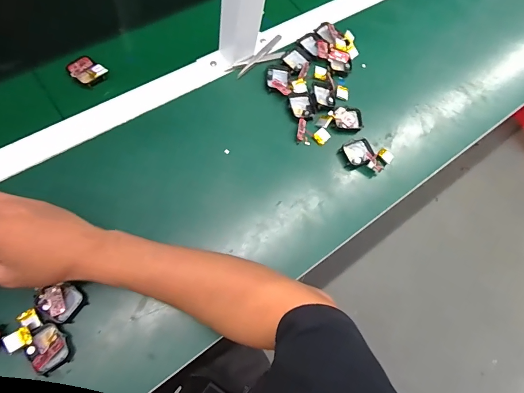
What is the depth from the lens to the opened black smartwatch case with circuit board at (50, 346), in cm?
36.1
